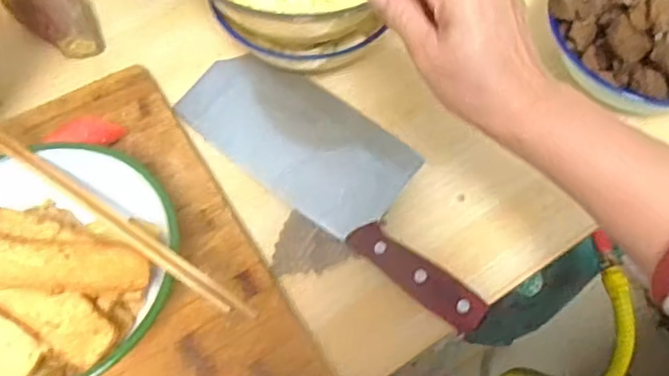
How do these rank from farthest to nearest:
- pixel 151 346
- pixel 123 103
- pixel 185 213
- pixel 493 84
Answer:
pixel 123 103 > pixel 185 213 > pixel 151 346 > pixel 493 84

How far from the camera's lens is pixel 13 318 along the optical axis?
15.57 inches

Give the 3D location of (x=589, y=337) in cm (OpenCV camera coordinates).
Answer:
(46.7, 27.4, 113.8)

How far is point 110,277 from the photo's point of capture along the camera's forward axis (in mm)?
401

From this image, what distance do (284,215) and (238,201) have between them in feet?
0.140

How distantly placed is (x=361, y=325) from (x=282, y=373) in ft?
0.240

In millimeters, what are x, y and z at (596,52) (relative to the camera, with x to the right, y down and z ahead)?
(224, -115, 529)

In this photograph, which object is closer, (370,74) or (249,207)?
(249,207)

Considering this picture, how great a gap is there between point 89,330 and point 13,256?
0.065 metres

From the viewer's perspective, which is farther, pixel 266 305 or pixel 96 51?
pixel 96 51

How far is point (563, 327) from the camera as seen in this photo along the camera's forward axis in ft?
3.819

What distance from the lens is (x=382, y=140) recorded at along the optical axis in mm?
536

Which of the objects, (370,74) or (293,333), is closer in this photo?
(293,333)

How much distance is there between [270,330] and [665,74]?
369 mm

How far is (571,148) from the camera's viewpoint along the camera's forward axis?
33.2cm

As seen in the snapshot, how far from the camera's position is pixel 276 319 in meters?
0.469

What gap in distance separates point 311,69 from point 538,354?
86.3 cm

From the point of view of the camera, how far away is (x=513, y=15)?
13.65 inches

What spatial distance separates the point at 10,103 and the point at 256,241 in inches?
10.87

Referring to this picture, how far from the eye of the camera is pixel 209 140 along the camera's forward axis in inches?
22.37

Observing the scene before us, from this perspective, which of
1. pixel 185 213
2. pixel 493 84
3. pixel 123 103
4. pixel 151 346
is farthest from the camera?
pixel 123 103

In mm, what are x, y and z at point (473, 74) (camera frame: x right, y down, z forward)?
(77, -63, 347)

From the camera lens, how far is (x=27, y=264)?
1.265ft
